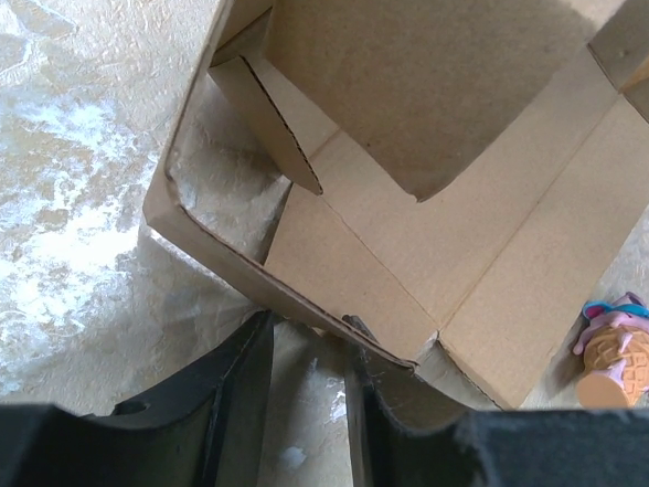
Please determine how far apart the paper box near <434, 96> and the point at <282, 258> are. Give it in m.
0.10 meters
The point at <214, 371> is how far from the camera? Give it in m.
0.09 meters
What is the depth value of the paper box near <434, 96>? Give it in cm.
7 centimeters
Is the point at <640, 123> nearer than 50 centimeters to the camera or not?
yes
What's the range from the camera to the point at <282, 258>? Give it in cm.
16 centimeters
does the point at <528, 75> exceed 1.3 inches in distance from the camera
yes
